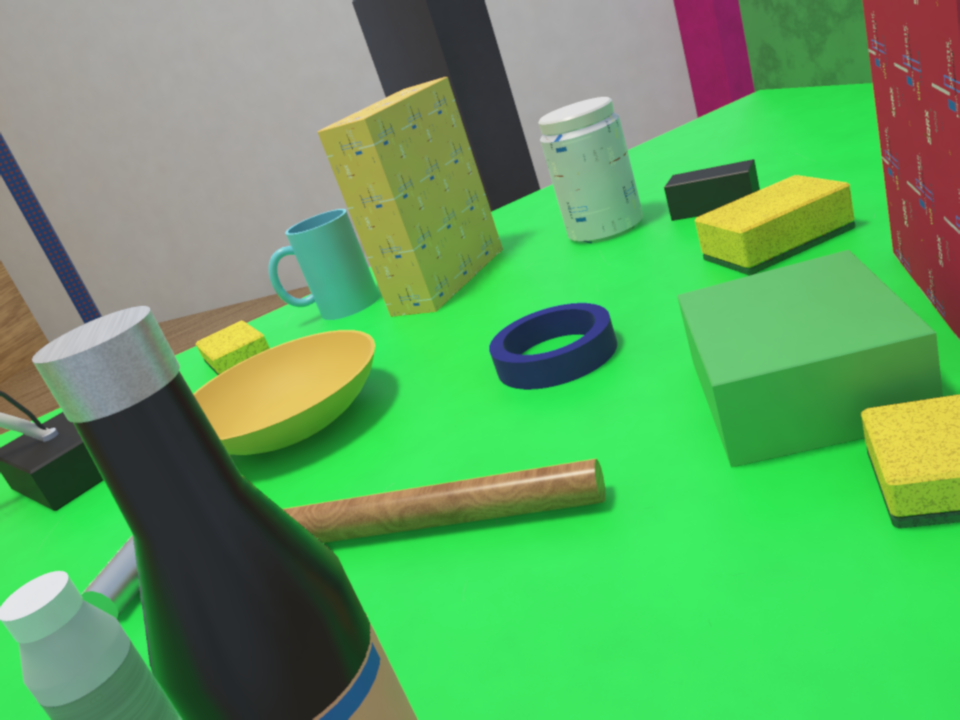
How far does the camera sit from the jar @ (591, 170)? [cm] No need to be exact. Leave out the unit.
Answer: 84
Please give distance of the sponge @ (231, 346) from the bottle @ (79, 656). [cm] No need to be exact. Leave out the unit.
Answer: 55
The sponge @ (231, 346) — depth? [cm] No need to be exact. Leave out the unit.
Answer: 88
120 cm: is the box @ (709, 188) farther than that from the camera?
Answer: No.
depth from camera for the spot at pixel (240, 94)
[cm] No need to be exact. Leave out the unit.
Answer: 361
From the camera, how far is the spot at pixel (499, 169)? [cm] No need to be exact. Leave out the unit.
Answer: 190
